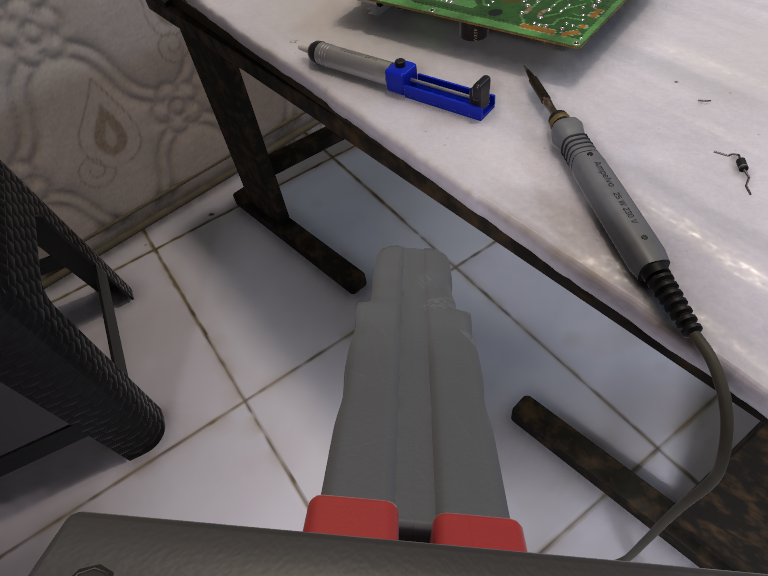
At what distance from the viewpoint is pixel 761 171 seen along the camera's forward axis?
0.337 meters

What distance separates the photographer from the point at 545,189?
34.8cm

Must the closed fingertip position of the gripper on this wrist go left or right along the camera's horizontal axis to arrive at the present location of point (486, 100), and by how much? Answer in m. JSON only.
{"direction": "right", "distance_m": 0.067}

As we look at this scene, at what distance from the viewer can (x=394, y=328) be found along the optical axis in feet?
0.393

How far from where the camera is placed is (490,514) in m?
0.077

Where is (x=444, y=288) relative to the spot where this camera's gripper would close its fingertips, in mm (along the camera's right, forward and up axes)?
(7, -27, -5)

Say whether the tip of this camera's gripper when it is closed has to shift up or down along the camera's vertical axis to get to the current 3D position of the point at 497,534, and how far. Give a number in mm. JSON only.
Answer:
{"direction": "down", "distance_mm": 38}

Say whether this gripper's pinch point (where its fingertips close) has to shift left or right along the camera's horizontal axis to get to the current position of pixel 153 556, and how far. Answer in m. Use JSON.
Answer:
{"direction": "left", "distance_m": 0.033}

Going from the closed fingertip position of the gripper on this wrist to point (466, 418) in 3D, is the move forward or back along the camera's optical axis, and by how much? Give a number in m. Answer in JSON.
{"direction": "back", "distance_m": 0.073}

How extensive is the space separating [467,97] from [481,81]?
0.066 feet

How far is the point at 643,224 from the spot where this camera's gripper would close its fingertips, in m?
0.188

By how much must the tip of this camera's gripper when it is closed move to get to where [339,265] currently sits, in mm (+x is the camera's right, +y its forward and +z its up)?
(-83, 739, 33)

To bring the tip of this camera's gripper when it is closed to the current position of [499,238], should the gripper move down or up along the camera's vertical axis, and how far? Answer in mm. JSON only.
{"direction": "up", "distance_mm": 31}

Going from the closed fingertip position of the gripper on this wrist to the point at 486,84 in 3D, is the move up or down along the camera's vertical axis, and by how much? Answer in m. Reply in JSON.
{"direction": "up", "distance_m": 0.142}

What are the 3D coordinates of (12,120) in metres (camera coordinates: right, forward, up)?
(-0.582, 0.845, 0.262)

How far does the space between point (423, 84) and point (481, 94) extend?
0.055m

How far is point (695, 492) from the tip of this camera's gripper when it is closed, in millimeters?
229

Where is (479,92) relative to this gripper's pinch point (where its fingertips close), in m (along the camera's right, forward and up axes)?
(0.060, 0.219, 0.135)

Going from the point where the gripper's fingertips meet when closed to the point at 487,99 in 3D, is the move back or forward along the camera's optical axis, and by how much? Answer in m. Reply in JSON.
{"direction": "forward", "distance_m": 0.232}
